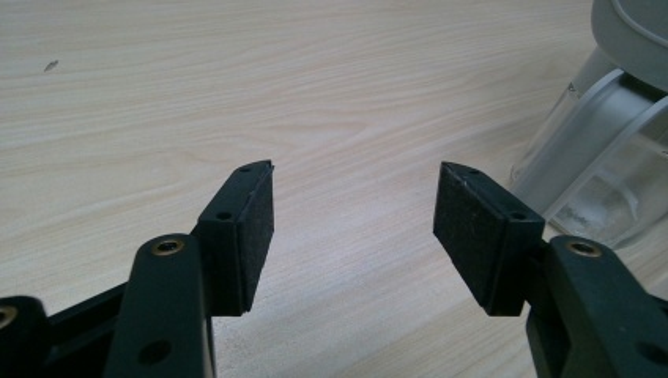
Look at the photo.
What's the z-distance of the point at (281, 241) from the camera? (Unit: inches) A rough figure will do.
I'd estimate 7 in.
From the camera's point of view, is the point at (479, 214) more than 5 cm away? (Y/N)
Y
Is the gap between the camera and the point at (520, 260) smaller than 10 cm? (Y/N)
Y
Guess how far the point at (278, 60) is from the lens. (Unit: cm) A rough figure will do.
Depth: 29 cm.
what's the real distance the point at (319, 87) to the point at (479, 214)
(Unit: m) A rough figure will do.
It's about 0.21 m.
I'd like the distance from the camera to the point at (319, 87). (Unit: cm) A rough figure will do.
Roughly 27 cm from the viewpoint.
